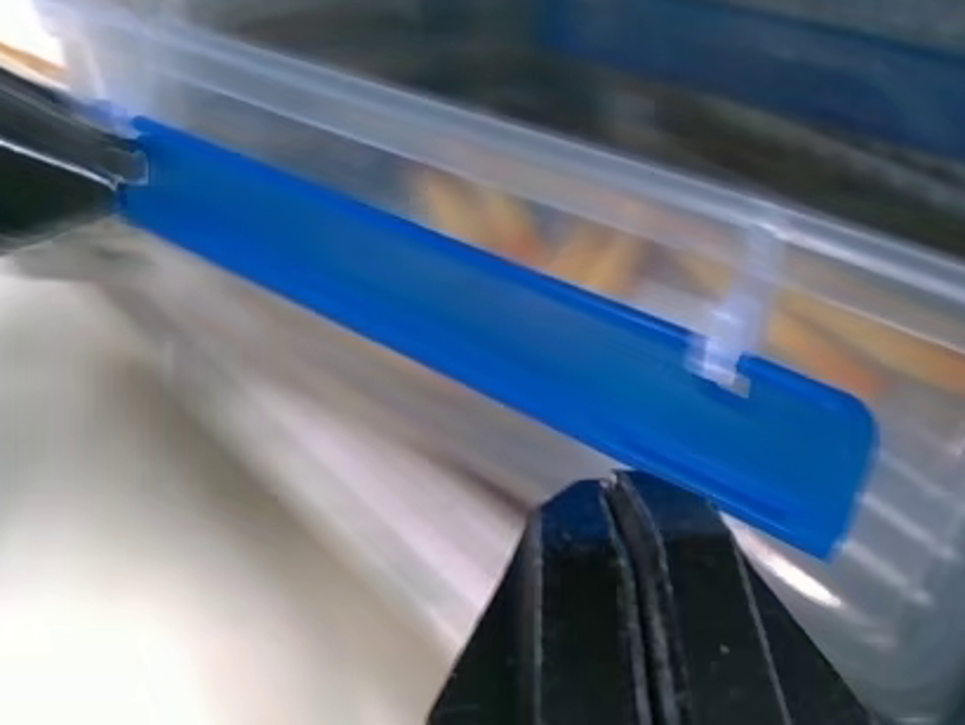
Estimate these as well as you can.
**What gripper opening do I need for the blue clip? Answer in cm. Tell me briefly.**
Looks like 1.7 cm.

